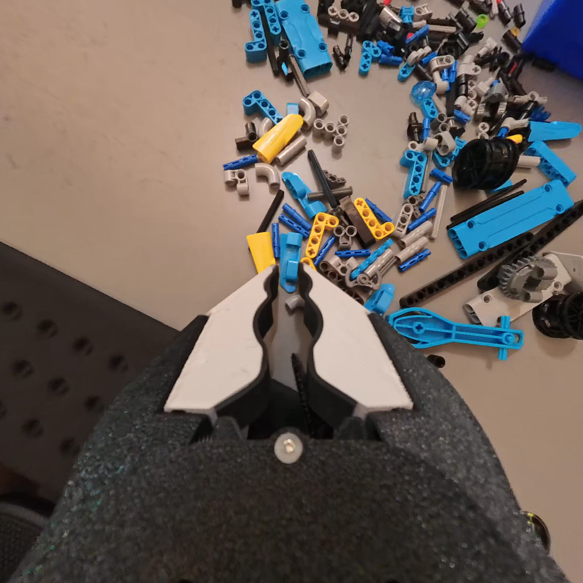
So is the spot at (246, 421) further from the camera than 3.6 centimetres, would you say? yes
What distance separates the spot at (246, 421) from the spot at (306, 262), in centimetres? 11.0 centimetres
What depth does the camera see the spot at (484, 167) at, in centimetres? 15.1 centimetres
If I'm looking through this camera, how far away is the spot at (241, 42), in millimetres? 179 millimetres
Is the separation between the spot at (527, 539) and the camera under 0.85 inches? no
